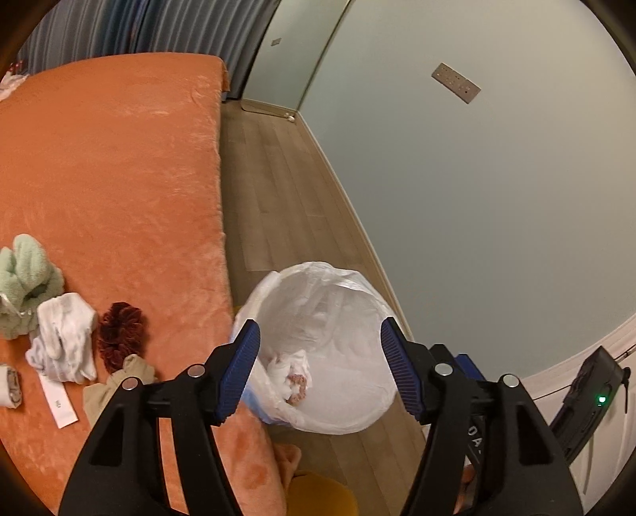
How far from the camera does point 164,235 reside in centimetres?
31.8

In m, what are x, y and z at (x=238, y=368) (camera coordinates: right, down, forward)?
(-0.033, 0.045, 0.089)

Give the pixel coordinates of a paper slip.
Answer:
[60,401]

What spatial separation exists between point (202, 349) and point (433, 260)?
0.892m

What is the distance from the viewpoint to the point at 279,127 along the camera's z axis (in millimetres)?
1658

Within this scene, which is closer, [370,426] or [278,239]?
[370,426]

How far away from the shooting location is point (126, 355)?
19.1 cm

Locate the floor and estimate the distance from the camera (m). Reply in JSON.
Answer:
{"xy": [278, 191], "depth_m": 1.241}

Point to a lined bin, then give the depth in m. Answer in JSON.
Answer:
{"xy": [338, 318], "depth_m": 0.445}

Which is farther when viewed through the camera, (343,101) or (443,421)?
(343,101)

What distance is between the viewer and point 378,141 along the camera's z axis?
1.114 m

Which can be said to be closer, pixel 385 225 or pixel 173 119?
pixel 173 119

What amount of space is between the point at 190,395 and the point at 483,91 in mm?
1101

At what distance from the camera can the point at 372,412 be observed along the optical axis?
11.03 inches

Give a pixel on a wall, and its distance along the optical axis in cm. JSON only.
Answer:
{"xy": [477, 199], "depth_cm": 72.9}

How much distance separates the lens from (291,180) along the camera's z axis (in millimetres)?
1336

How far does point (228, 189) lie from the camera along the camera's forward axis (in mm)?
1089

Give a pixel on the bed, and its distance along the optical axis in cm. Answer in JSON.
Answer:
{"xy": [119, 159], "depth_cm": 34.2}

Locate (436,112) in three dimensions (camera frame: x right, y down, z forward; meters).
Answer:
(0.495, -0.615, 0.811)

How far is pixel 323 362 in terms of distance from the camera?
0.488m

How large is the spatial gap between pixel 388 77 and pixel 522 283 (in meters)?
1.146

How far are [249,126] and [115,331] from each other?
1.661m
